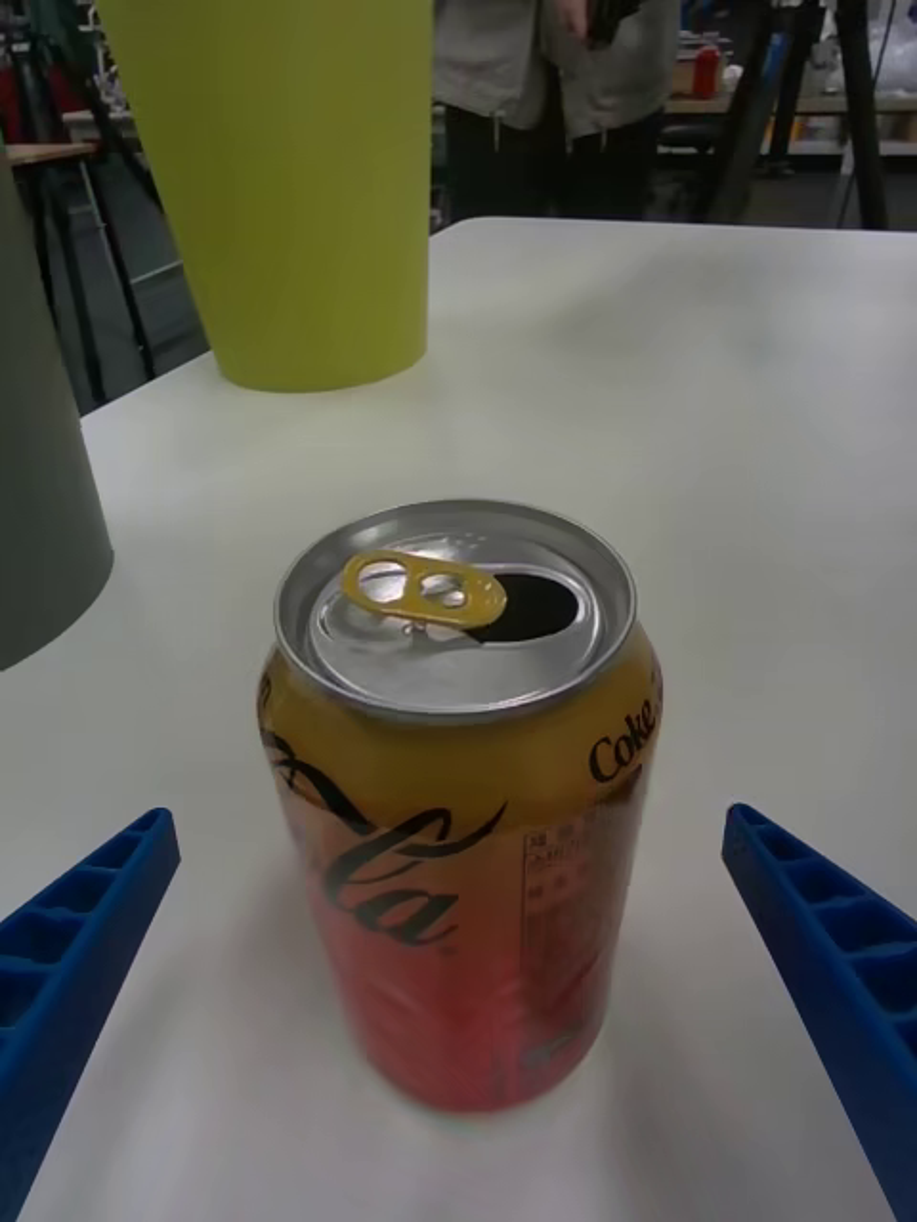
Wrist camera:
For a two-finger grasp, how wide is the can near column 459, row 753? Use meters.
0.060 meters
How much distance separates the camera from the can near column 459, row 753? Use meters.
0.101 meters
